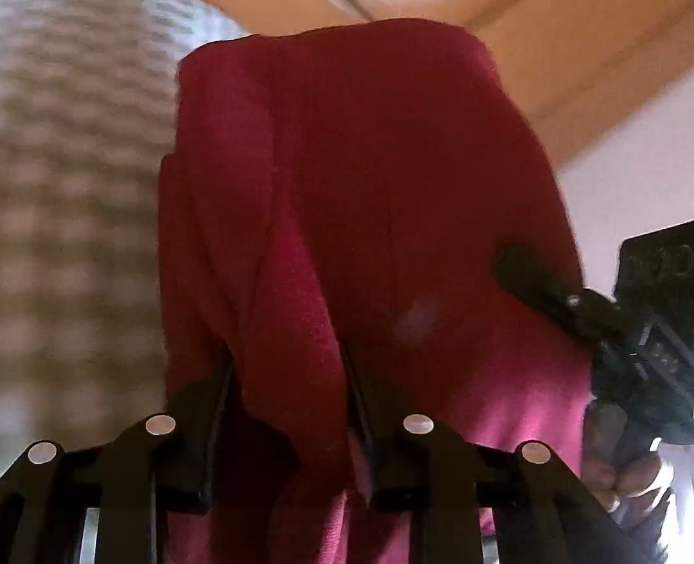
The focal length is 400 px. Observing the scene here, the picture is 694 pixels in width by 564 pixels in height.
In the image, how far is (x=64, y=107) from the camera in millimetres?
183

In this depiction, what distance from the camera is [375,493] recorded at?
0.072 metres

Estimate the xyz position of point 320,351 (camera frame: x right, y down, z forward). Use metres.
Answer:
(-0.007, 0.018, 0.103)

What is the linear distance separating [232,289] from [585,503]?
0.355 ft

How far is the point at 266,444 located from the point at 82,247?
5.51 inches

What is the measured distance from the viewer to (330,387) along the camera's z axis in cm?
10.0

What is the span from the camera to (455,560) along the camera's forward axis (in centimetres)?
5.1

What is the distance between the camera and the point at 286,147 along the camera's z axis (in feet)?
0.449

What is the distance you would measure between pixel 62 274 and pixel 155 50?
0.798 feet

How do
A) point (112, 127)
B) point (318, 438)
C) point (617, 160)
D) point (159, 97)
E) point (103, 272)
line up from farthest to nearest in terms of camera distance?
point (617, 160) → point (159, 97) → point (112, 127) → point (103, 272) → point (318, 438)

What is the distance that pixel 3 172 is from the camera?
138mm

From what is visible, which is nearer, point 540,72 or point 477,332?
point 477,332

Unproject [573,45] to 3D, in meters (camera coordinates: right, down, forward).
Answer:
(0.519, -0.492, 0.650)

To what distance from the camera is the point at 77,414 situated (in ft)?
0.415

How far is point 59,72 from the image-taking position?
7.37 inches

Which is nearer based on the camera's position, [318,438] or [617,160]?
[318,438]

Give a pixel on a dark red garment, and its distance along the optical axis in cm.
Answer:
(373,184), 14.5 cm

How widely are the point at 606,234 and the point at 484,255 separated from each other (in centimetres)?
129.4
